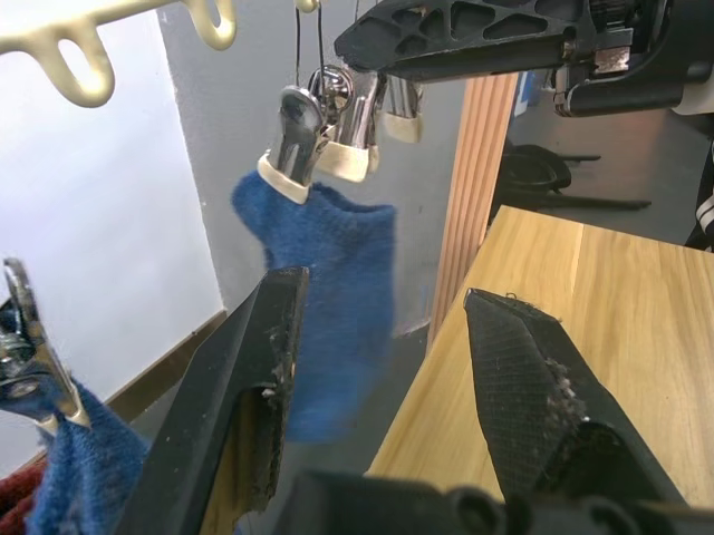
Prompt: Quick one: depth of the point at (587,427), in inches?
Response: 2.4 in from the camera.

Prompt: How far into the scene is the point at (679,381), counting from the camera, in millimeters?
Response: It's 313 mm away.

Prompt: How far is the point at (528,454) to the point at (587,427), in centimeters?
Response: It comes to 1.3 cm.

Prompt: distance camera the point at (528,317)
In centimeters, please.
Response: Somewhere near 8.1 cm.

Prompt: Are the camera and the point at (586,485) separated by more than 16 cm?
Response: Nope

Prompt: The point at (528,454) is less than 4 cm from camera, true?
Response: Nope

